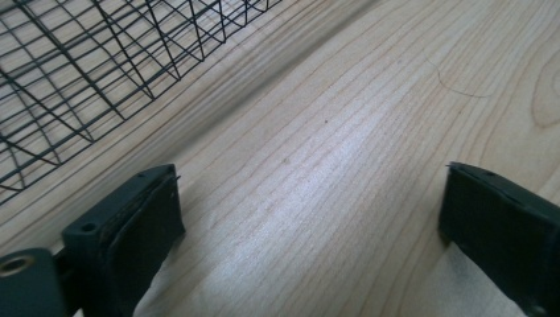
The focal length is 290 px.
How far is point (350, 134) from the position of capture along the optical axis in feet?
0.377

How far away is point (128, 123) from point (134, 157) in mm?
16

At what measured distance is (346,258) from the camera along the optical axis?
0.313 feet

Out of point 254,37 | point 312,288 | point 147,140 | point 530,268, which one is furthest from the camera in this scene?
point 254,37

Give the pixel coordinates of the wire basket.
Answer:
(81, 73)

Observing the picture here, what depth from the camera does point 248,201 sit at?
0.343ft

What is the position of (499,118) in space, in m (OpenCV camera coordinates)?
(0.090, -0.017, 0.117)

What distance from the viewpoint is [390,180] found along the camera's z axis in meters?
0.107

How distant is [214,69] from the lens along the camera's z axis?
12.9 cm

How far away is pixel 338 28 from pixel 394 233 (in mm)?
98

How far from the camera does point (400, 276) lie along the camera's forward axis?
0.093 metres

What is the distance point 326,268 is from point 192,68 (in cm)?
10.1

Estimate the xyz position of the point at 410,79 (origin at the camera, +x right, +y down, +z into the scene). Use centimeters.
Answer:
(5.7, -3.5, 12.5)

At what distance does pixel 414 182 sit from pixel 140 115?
112 mm

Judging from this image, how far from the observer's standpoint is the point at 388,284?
0.301 ft

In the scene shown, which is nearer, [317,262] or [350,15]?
[317,262]

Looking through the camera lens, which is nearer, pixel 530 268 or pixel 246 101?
pixel 530 268

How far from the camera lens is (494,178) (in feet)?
0.237
